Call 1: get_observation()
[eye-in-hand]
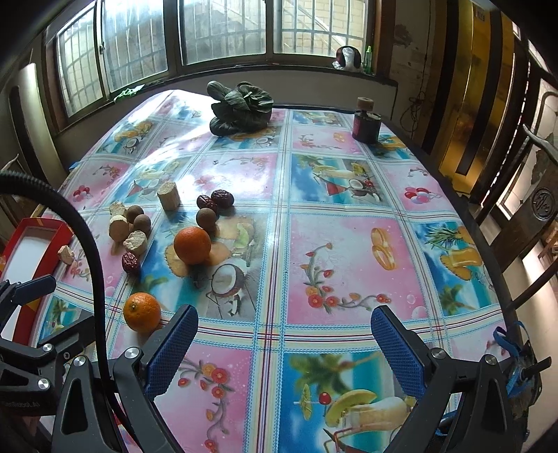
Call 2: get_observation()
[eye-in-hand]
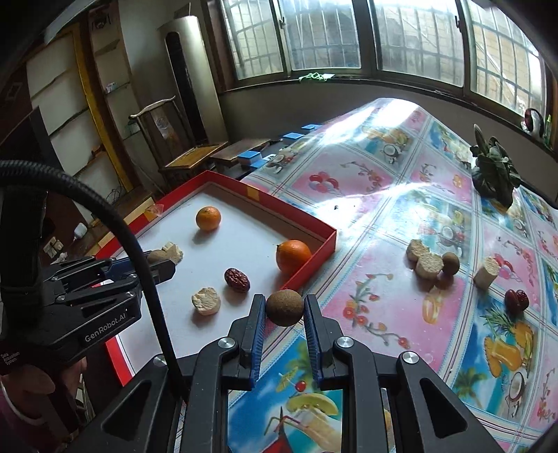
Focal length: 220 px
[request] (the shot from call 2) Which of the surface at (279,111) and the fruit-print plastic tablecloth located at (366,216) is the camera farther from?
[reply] The surface at (279,111).
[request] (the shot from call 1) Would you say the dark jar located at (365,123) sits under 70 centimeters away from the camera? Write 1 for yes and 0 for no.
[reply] 1
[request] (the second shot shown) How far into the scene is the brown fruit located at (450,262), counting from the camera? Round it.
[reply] 17 centimeters.
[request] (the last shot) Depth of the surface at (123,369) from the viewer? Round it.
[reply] 15 centimeters.
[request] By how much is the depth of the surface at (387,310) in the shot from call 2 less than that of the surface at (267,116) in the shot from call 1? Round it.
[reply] 25 centimeters.
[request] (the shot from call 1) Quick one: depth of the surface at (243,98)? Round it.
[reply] 38 centimeters.
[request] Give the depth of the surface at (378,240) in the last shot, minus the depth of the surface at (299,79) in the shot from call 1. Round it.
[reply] -70 centimeters.
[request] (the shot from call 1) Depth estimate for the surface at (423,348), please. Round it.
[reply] 7 centimeters.
